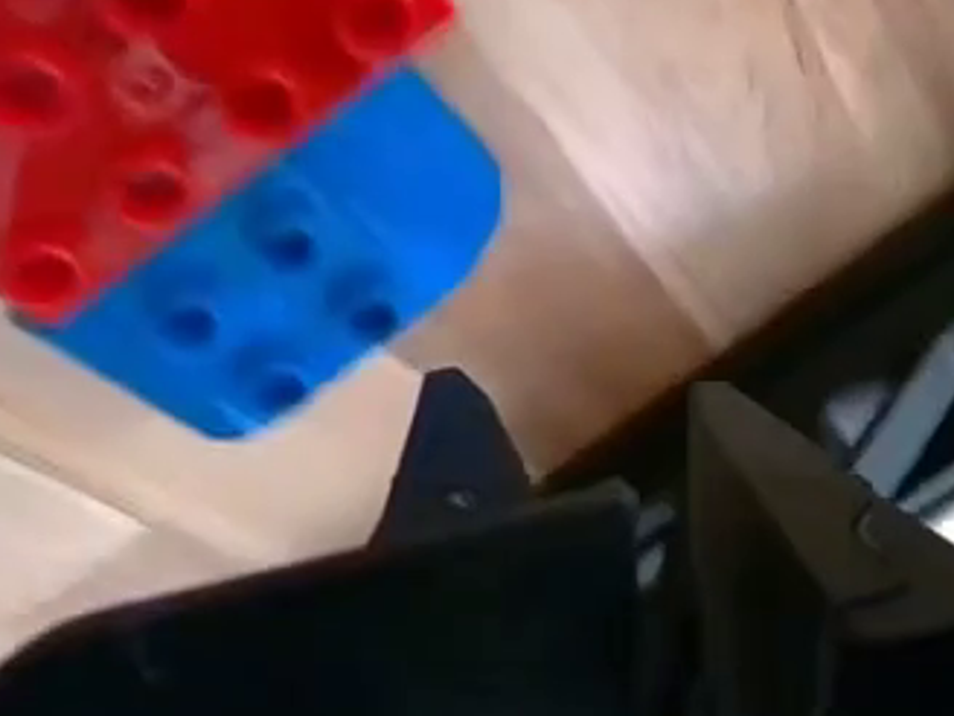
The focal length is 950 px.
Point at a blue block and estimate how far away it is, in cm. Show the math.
Pixel: (338, 248)
Opposite edges: (125, 389), (481, 148)
Size in the image = √((481 - 125)² + (389 - 148)²) = 430 px
True size ≈ 5.8 cm
Depth = focal length · true size / size in the image = 950 · 5.8 / 430 = 12.8 cm
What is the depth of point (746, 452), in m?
0.085
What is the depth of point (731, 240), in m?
0.173
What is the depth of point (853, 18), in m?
0.154
